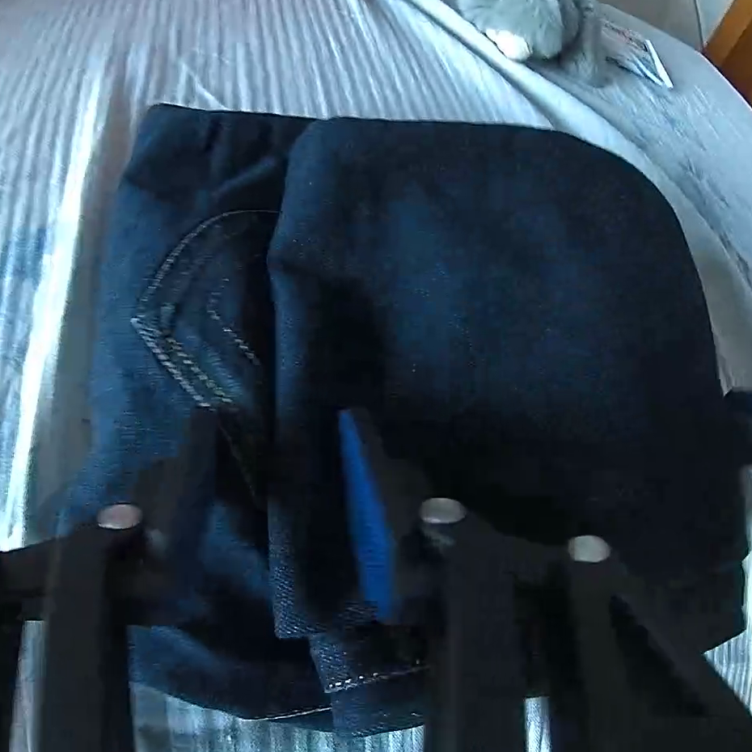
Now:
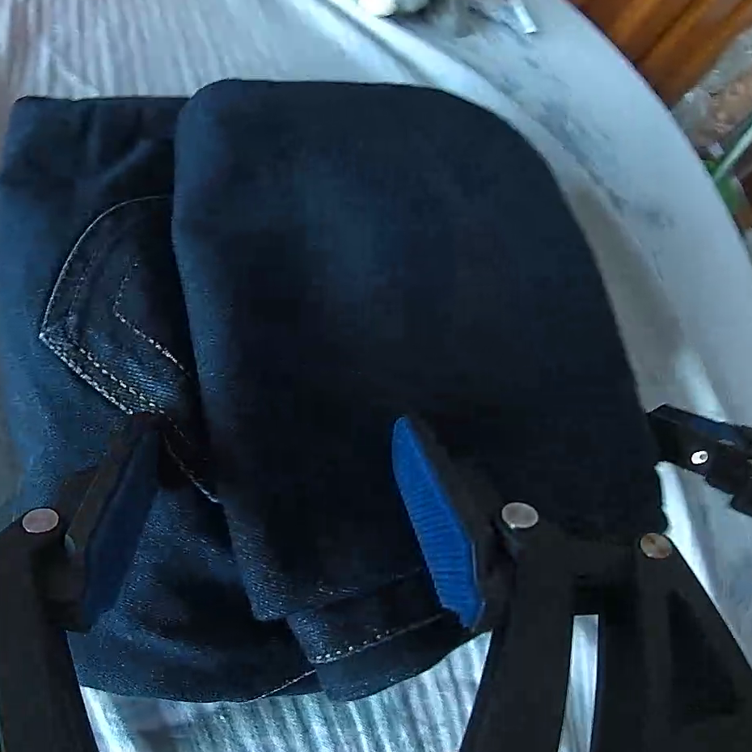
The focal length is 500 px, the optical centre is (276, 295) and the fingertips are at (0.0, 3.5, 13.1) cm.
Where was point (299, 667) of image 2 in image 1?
[319, 694]
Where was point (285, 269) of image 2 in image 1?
[374, 289]
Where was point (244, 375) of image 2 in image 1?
[315, 386]
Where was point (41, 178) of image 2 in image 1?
[163, 180]
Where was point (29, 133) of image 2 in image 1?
[158, 137]
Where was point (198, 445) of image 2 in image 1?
[261, 450]
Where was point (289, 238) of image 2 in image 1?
[384, 259]
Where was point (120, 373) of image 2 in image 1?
[203, 366]
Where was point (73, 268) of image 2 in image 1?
[178, 263]
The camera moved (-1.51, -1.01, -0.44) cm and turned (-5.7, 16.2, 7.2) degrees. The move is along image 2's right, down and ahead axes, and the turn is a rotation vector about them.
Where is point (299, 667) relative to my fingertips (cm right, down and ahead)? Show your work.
Same point in image 1: (319, 694)
Lens distortion: too large to triangulate
Depth ≈ 11.4 cm
Right of the camera ≈ 0.7 cm
Down from the camera ≈ 10.6 cm
Offset = (right, down, depth) − fingertips = (0.7, 10.6, 11.4) − (0.0, 3.5, 13.1) = (0.7, 7.1, -1.7) cm
Is that point where the fingertips would close? no
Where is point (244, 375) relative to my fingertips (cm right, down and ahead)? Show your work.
Same point in image 1: (315, 386)
Lens distortion: small
Corrected for the turn = (315, 386) rotated by (5.7, -16.2, -7.2) degrees = (181, 340)
Shift in x = 181 − 244 = -63 px
Pixels from centre = 181 − 276 = -95 px
Depth = (focal length × move right − pixels from centre × move ahead) ÷ shift = (500 × (-1.51) − (-95) × (-0.44)) ÷ (-63) = (-755 − 41.8) ÷ (-63) = -796.8 ÷ (-63) = 12.6 cm
Right of the camera = (x − centre x) × depth ÷ focal length = (244 − 276) × 12.6 ÷ 500 = -0.8 cm
Down from the camera = (y − centre y) × depth ÷ focal length = (375 − 295) × 12.6 ÷ 500 = 2.0 cm
Offset = (right, down, depth) − fingertips = (-0.8, 2.0, 12.6) − (0.0, 3.5, 13.1) = (-0.8, -1.5, -0.5) cm
Is that point where the fingertips would close? maybe
